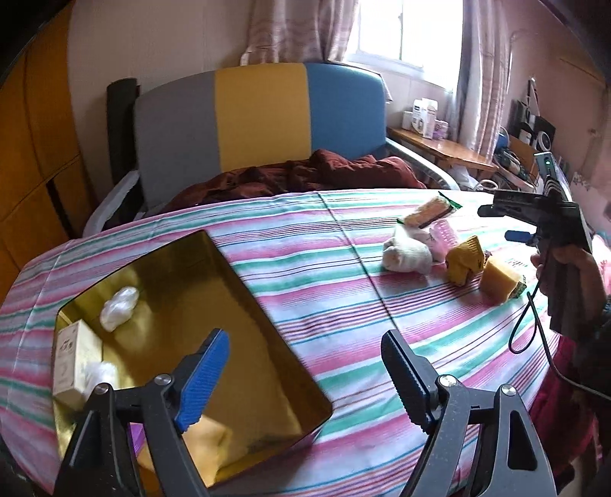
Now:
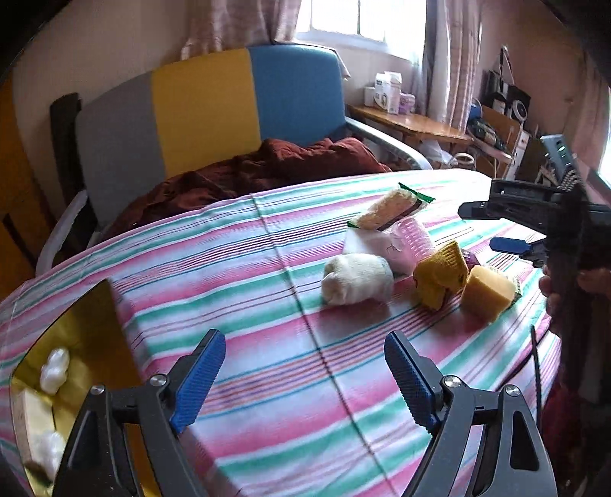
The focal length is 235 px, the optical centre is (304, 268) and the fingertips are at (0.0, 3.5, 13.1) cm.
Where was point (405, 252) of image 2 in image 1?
[439, 242]
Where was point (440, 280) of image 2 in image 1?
[464, 262]
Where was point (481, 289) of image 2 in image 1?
[495, 274]
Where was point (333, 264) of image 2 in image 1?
[391, 241]
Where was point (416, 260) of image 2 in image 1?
[447, 248]
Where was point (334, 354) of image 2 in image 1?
[392, 303]
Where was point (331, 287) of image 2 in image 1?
[391, 255]
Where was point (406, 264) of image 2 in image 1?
[439, 252]
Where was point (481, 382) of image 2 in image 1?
[494, 343]
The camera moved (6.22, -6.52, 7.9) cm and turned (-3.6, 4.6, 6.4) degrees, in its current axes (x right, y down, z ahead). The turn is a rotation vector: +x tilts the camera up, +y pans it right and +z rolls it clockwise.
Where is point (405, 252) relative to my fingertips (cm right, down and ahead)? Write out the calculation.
Same point in image 1: (439, 242)
Lens distortion: too large to triangulate
Estimated depth ~ 26.1 cm
Right of the camera ~ 12.1 cm
Down from the camera ~ -1.9 cm
Offset = (right, down, depth) - fingertips = (12.1, -1.9, 26.1) - (0.0, 3.5, 13.1) = (12.1, -5.4, 13.0) cm
Is that point where the fingertips would close? no
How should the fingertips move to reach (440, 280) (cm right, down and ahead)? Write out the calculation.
Same point in image 1: (464, 262)
Lens distortion: too large to triangulate
Estimated depth ~ 22.0 cm
Right of the camera ~ 14.5 cm
Down from the camera ~ 1.3 cm
Offset = (right, down, depth) - fingertips = (14.5, 1.3, 22.0) - (0.0, 3.5, 13.1) = (14.5, -2.2, 8.9) cm
Is that point where the fingertips would close? no
